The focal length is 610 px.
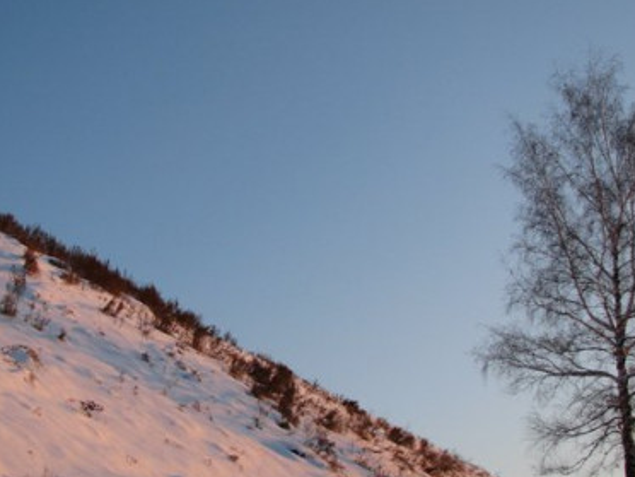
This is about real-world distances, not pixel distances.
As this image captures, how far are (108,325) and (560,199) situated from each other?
957cm

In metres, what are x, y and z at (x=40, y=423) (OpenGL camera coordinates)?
(-2.29, -1.53, -4.76)

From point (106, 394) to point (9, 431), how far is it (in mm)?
2064

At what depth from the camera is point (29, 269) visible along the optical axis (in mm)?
8699

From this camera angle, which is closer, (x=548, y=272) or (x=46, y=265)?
(x=46, y=265)

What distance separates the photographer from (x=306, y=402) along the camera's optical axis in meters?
10.7

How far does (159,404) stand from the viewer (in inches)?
276

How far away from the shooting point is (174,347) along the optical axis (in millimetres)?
9478

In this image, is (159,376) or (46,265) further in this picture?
(46,265)

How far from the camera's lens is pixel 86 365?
22.4 ft

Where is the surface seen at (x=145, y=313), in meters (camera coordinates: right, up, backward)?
(-3.04, -1.34, -10.46)

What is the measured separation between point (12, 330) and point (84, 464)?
2.51 m

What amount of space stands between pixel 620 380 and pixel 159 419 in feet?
29.1

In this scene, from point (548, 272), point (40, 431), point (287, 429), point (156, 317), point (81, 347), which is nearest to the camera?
point (40, 431)

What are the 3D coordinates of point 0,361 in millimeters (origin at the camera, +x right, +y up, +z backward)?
(-2995, -1166, -5423)

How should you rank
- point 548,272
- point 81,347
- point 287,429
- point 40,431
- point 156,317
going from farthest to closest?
point 548,272 > point 156,317 > point 287,429 > point 81,347 > point 40,431

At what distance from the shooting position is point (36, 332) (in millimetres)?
6842

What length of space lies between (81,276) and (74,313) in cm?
242

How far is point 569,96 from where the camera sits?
1442 centimetres

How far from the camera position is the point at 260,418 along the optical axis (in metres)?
8.65

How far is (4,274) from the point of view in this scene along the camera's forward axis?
26.7 feet

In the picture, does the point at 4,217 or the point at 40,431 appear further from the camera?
the point at 4,217

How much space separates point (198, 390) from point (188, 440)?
1.83 metres
